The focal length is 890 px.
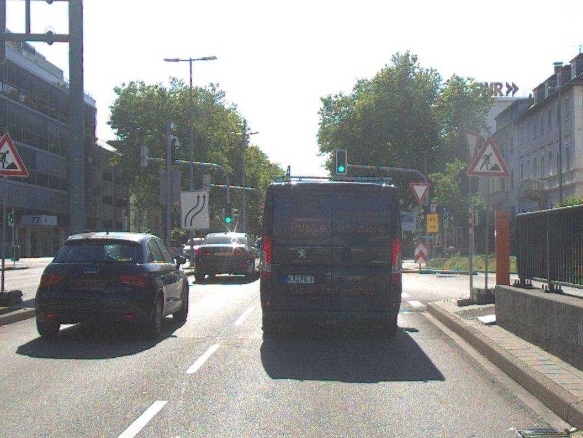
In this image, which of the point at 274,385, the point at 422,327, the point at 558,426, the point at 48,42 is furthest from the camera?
the point at 48,42

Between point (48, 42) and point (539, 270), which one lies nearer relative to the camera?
point (539, 270)

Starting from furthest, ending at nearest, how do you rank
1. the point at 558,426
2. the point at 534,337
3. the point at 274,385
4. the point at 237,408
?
the point at 534,337, the point at 274,385, the point at 237,408, the point at 558,426

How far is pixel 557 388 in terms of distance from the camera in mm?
7916

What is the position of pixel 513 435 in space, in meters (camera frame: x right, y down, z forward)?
(1.68, 1.56, 6.66)

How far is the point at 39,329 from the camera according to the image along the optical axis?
1202cm

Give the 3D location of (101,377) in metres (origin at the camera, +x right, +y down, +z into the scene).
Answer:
(-1.95, 1.55, 9.31)

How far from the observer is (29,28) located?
21.1m

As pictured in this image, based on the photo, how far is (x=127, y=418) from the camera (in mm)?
7277

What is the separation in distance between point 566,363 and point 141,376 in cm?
443

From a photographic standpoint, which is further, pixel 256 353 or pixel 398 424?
pixel 256 353

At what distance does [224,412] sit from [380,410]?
1345mm

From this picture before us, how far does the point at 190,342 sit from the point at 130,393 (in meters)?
3.78

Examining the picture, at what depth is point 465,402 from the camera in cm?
814

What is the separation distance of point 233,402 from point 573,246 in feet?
15.4

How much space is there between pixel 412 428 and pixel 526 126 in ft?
238

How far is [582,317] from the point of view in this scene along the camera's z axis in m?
8.86

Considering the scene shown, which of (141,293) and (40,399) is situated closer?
(40,399)

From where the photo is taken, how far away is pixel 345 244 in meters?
12.2

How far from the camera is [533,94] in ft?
254

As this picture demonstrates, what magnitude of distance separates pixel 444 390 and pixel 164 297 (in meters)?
5.45

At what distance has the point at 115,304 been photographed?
11.5 meters

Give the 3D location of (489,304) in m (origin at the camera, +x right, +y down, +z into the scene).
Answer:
(3.50, 1.44, 15.59)
